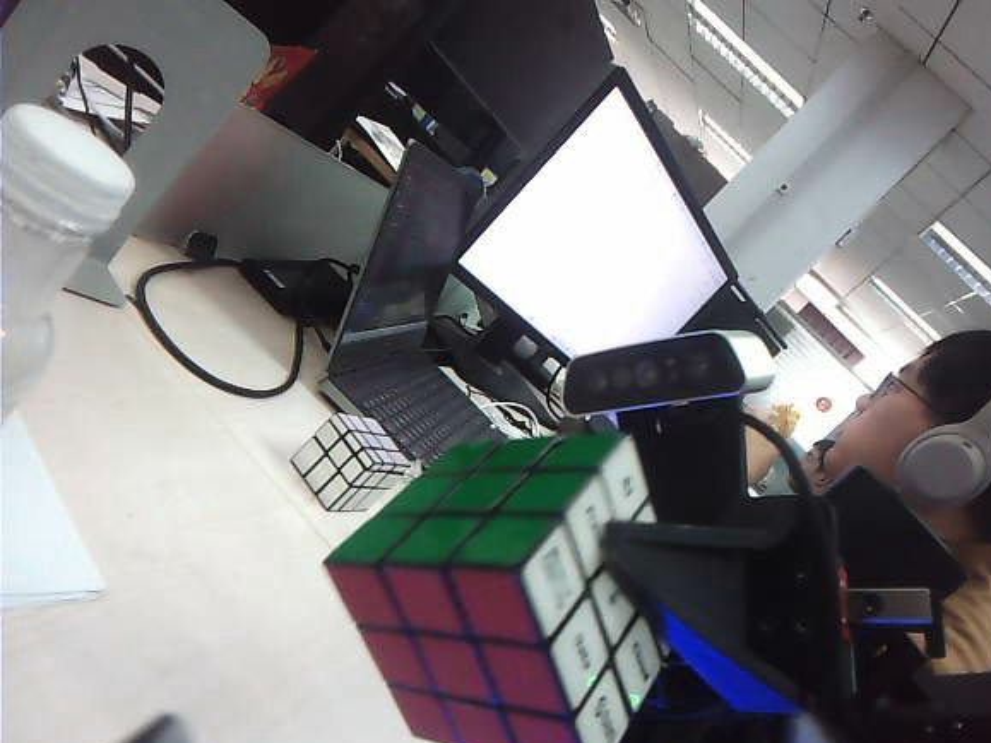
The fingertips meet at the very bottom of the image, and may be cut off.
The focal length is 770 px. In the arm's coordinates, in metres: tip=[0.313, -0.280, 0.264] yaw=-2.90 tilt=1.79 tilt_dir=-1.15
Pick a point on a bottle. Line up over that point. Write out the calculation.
Bottle: at (65, 187)
Spot straight below the gripper: below the image
Offset right in the image ≈ -0.158 m
Offset up in the image ≈ 0.162 m
Image right, in the arm's axes = (cos(yaw), sin(yaw)) = (cos(-2.90), sin(-2.90)) = (-0.971, -0.239)
Image up, in the arm's axes = (-sin(yaw), cos(yaw)) = (0.239, -0.971)
Move = offset right × image right + offset up × image up = -0.158 × (-0.971, -0.239) + 0.162 × (0.239, -0.971) = (0.192, -0.120) m
Target = tip + move = (0.313, -0.280) + (0.192, -0.120) = (0.505, -0.400) m
Length of the move = √(0.192² + (-0.120)²) = 0.226 m
Lined up already (within 0.02 m)? 0.226 ≥ 0.02, so no
